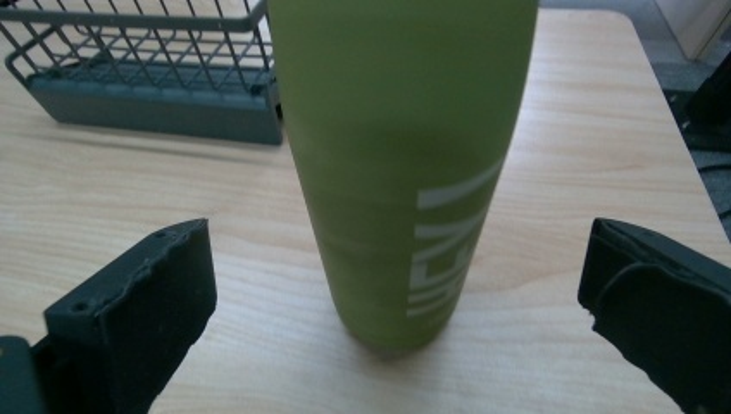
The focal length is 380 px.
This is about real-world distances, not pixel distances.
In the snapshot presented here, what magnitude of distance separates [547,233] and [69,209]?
344 millimetres

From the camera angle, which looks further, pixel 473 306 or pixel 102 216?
pixel 102 216

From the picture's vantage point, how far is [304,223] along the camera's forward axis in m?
0.260

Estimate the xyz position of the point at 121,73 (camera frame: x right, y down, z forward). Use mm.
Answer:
(-208, -114, 318)

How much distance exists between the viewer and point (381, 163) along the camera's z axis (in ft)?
0.307

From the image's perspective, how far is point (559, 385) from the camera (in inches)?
7.38

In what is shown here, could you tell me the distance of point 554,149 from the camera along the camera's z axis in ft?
0.944

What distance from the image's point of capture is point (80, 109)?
325mm

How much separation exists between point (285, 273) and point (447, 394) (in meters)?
0.116

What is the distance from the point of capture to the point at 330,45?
0.079 m

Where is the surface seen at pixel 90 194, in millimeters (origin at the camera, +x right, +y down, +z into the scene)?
(-214, -10, 290)

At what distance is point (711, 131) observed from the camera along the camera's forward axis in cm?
119.5

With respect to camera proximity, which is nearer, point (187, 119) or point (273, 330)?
point (273, 330)

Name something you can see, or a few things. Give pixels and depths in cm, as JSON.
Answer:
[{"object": "basket", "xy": [147, 78], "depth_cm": 29.4}, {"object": "bottle", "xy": [400, 163], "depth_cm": 9.3}]

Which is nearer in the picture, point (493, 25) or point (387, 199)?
point (493, 25)

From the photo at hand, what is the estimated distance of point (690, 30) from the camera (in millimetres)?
1467

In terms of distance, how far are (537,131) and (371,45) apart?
266 millimetres

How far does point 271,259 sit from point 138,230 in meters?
0.104
